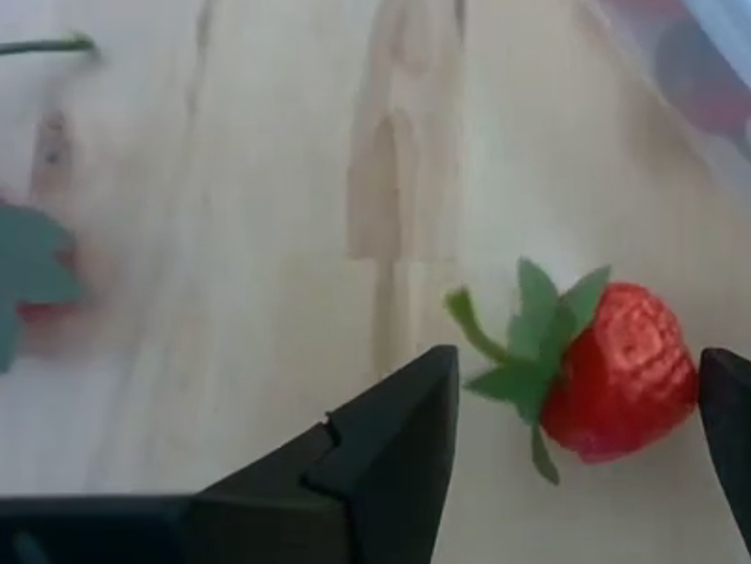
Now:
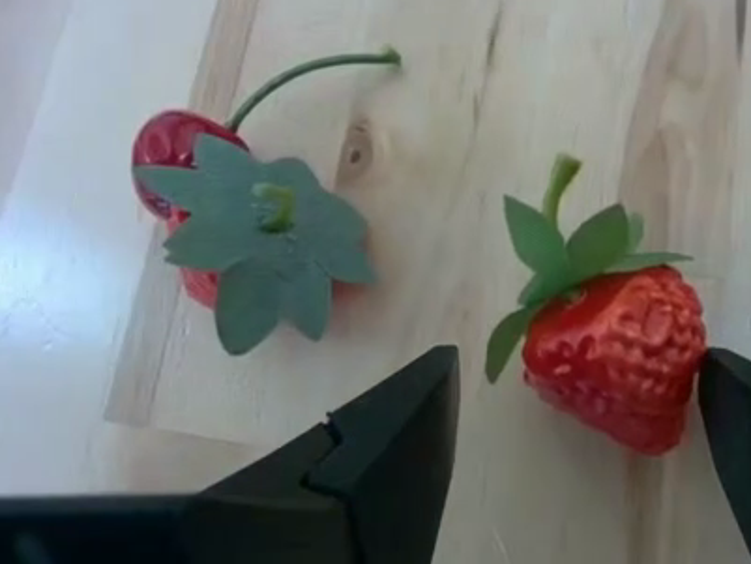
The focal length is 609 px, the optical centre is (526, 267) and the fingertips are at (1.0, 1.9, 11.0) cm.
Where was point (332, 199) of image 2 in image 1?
[18, 211]
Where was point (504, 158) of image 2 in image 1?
[227, 153]
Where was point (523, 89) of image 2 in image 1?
[241, 77]
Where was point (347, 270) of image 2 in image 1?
[41, 290]
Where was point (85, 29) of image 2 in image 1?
out of view
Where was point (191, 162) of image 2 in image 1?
out of view
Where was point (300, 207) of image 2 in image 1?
out of view
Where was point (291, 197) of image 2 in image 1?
out of view
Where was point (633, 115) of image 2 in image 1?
[359, 102]
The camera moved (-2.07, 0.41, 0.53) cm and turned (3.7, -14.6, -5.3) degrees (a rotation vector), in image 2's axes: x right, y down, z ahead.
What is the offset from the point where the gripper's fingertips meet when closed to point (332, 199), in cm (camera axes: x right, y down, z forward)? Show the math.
In image 1: (18, 211)
Lens distortion: small
Corrected for the turn = (18, 211) rotated by (-3.7, 14.6, 5.3) degrees = (245, 223)
Parallax in x = 245 - 332 = -87 px
Pixels from centre = 245 - 526 = -281 px
Depth = (focal length * move right - pixels from centre * move ahead) / parallax = (609 * (-2.07) - (-281) * 0.53) / (-87) = (-1260.63 - (-148.93)) / (-87) = -1111.7 / (-87) = 12.8 cm
Right of the camera = (x - centre x) * depth / focal length = (332 - 526) * 12.8 / 609 = -4.1 cm
Down from the camera = (y - centre y) * depth / focal length = (199 - 267) * 12.8 / 609 = -1.4 cm
Offset = (right, down, depth) - fingertips = (-4.1, -1.4, 12.8) - (1.0, 1.9, 11.0) = (-5.1, -3.3, 1.8) cm
Would closing now pinch that exact spot? no
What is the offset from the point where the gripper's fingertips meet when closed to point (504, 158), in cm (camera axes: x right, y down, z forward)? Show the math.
In image 1: (227, 153)
Lens distortion: small
Corrected for the turn = (227, 153) rotated by (-3.7, 14.6, 5.3) degrees = (412, 183)
Parallax in x = 412 - 504 = -92 px
Pixels from centre = 412 - 526 = -114 px
Depth = (focal length * move right - pixels from centre * move ahead) / parallax = (609 * (-2.07) - (-114) * 0.53) / (-92) = (-1260.63 - (-60.42)) / (-92) = -1200.21 / (-92) = 13.0 cm
Right of the camera = (x - centre x) * depth / focal length = (504 - 526) * 13.0 / 609 = -0.5 cm
Down from the camera = (y - centre y) * depth / focal length = (158 - 267) * 13.0 / 609 = -2.3 cm
Offset = (right, down, depth) - fingertips = (-0.5, -2.3, 13.0) - (1.0, 1.9, 11.0) = (-1.5, -4.2, 2.0) cm
Would closing now pinch that exact spot? no
